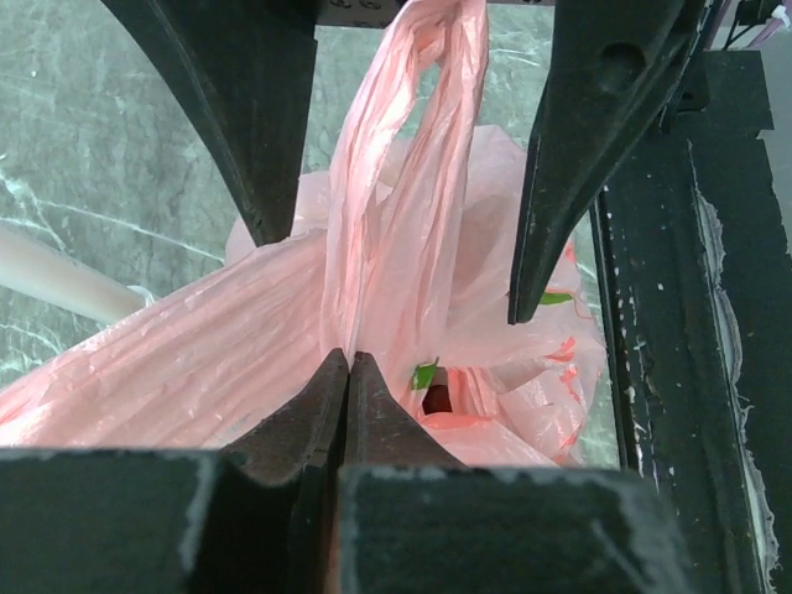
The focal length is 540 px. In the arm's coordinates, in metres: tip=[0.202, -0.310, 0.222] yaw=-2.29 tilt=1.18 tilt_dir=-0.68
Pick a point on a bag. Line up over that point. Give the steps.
Bag: at (383, 284)
Where the gripper would land: (397, 418)
Gap right in the image: about 0.009 m, ignoring height (the point only appears left of the landing spot because of the viewpoint)
Gap up in the image: about 0.017 m
Image right, in the arm's axes = (cos(yaw), sin(yaw)) = (cos(-2.29), sin(-2.29)) = (-0.659, -0.752)
Image up, in the arm's axes = (-sin(yaw), cos(yaw)) = (0.752, -0.659)
Move = gap right * image right + gap up * image up = 0.009 * (-0.659, -0.752) + 0.017 * (0.752, -0.659) = (0.007, -0.018) m
Target = tip + move = (0.202, -0.310) + (0.007, -0.018) = (0.209, -0.328) m
Length of the move = sqrt(0.007^2 + (-0.018)^2) = 0.019 m
Lined up before the move (within 0.02 m)? 0.019 < 0.02, so yes
